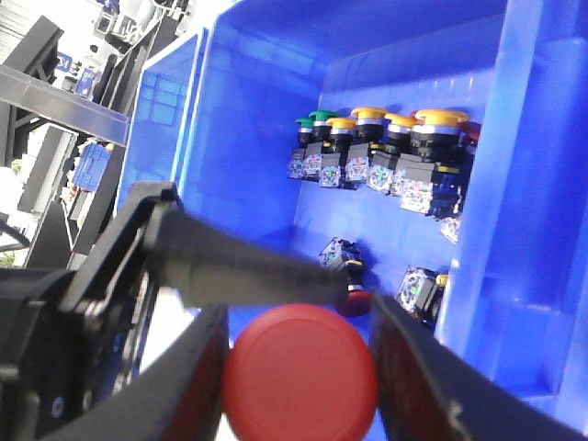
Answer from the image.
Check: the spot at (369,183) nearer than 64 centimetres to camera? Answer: yes
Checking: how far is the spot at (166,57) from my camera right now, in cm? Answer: 76.2
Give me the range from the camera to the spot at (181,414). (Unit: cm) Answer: 8.0
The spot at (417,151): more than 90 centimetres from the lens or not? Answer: no
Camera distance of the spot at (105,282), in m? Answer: 0.163
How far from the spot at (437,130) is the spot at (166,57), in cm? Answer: 58.1
